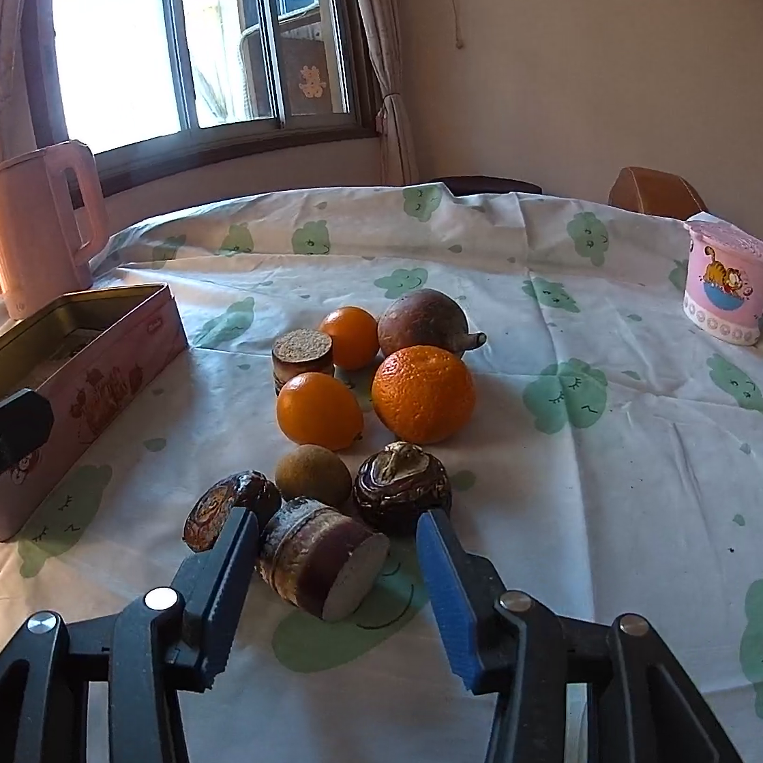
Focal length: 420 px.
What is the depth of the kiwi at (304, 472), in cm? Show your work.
True size ≈ 3.0 cm
Edge pixels: (276, 466), (352, 484)
Size in the image = √((352 − 276)² + (484 − 466)²) = 78 px
Depth = focal length × true size ÷ size in the image = 420 × 3.0 ÷ 78 = 16.2 cm
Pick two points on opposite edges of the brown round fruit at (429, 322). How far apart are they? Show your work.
True size ≈ 4.8 cm
Edge pixels: (378, 322), (469, 322)
Size in the image = 469 − 378 = 91 px
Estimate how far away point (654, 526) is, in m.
0.128
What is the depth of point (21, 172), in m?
0.340
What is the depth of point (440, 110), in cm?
197.2
